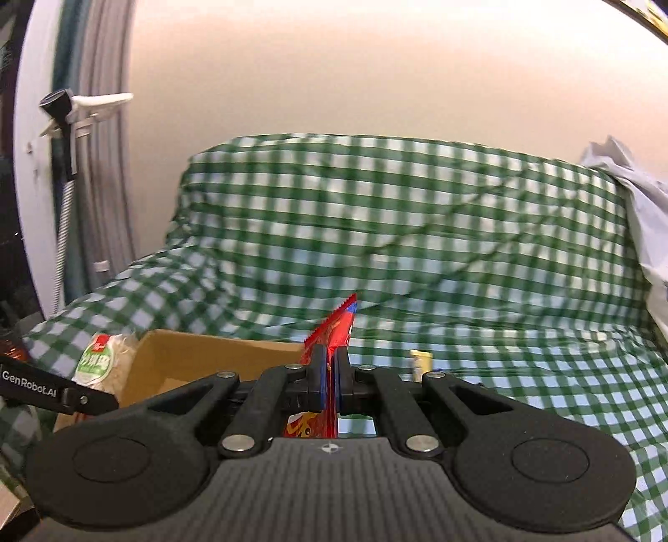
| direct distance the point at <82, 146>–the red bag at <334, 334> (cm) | 89.3 |
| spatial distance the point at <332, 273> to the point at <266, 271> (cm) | 15.9 |
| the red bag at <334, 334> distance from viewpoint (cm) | 14.8 |
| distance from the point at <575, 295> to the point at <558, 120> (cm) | 52.1 |
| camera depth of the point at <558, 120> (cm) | 65.6 |
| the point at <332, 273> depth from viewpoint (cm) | 70.5 |
